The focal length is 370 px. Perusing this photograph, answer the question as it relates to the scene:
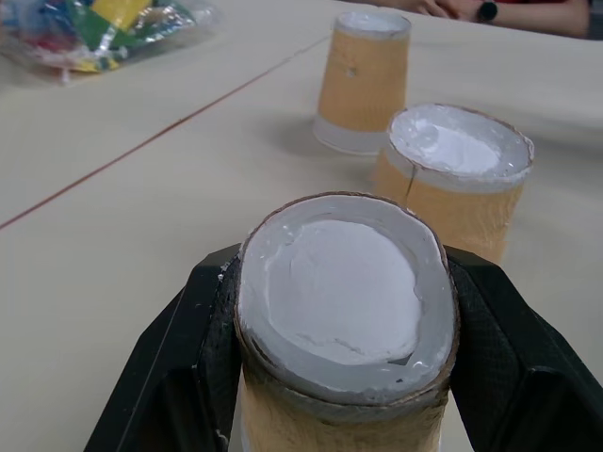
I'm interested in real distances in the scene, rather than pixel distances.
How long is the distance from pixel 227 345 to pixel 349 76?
216mm

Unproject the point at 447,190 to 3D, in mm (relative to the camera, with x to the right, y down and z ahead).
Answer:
(50, -13, 128)

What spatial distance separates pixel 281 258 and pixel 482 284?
0.134 ft

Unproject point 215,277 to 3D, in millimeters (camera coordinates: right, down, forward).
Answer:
(-17, 10, 75)

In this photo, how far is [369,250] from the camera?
3.30 inches

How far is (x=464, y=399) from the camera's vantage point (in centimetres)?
7.2

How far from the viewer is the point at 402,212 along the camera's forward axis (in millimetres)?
91

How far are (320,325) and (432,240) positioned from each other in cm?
3.3

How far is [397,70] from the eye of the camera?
0.25 meters

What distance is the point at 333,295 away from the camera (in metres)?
0.08

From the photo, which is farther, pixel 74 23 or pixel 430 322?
pixel 74 23

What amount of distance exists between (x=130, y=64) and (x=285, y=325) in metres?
0.39

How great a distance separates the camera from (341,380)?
2.47 inches

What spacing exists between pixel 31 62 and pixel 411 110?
37.8 centimetres

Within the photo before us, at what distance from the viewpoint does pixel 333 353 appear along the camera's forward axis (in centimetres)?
6.7

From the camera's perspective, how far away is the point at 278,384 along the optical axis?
0.07 metres

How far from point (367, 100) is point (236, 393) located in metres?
0.22

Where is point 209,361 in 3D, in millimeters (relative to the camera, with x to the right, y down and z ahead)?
(-15, 23, 62)

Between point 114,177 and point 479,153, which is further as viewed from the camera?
point 114,177

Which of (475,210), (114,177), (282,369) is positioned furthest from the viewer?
(114,177)

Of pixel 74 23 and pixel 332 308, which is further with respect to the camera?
pixel 74 23

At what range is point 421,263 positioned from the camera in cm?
8.0

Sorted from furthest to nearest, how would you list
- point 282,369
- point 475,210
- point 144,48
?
point 144,48 → point 475,210 → point 282,369
